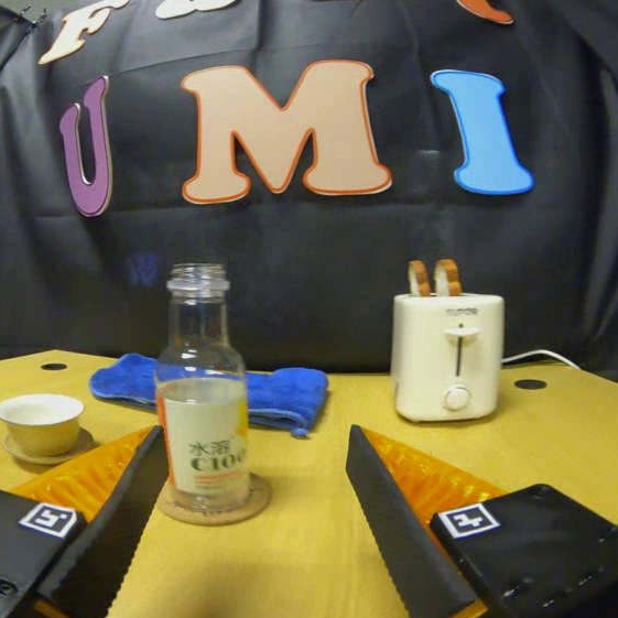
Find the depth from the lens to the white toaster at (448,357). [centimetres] Estimated at 34.7 centimetres.
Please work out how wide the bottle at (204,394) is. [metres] About 0.058 metres, judging by the image.
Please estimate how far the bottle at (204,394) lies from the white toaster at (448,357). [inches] It comes to 11.1 inches.
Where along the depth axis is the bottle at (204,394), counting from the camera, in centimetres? 20.3 centimetres from the camera.
